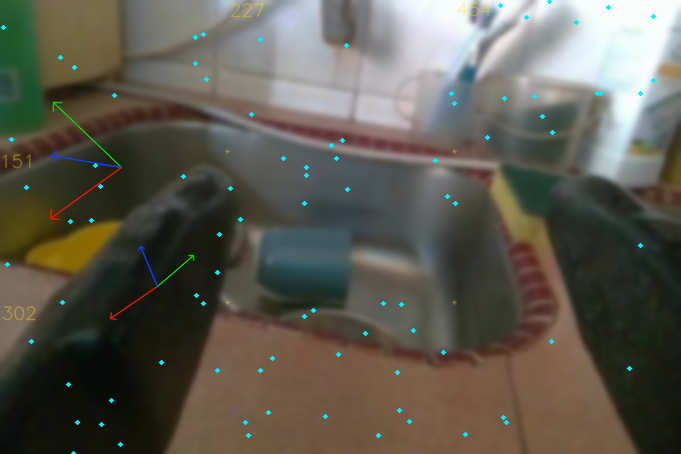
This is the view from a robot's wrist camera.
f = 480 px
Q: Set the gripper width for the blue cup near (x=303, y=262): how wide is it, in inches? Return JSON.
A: {"result_in": 3.6}
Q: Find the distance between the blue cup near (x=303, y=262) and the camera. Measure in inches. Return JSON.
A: {"result_in": 18.2}
